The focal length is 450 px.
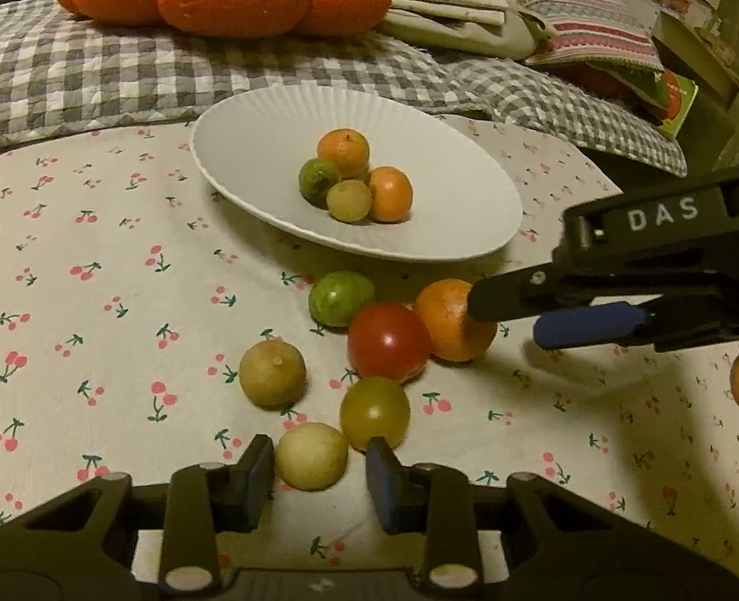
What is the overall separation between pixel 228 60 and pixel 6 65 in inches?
7.76

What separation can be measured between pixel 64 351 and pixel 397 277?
6.96 inches

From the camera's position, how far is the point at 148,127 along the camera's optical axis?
0.302 m

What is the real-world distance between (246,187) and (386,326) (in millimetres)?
114

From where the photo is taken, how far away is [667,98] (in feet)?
2.192

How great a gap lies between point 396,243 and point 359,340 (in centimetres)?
7.2

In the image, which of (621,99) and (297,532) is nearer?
(297,532)

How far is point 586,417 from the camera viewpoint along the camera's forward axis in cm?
21.7

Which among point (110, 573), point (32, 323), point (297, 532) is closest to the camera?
point (110, 573)

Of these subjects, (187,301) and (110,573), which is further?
(187,301)

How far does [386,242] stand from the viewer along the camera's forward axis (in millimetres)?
239

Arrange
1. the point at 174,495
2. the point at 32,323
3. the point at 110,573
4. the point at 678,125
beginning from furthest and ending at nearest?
the point at 678,125 > the point at 32,323 > the point at 174,495 > the point at 110,573

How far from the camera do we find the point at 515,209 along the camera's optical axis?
0.902 feet

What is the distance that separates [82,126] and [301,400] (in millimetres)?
273

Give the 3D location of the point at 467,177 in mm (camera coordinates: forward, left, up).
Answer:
(312, -71, 89)

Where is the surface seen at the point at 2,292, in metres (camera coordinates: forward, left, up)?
(0.175, 0.187, 0.009)

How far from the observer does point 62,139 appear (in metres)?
0.267

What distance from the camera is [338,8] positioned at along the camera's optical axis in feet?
1.135

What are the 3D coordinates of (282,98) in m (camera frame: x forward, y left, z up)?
(0.312, 0.062, 0.154)

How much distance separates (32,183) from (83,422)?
0.649 feet

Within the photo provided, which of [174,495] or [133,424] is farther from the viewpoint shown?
[133,424]

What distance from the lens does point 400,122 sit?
33.9 centimetres

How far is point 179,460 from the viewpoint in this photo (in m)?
0.151
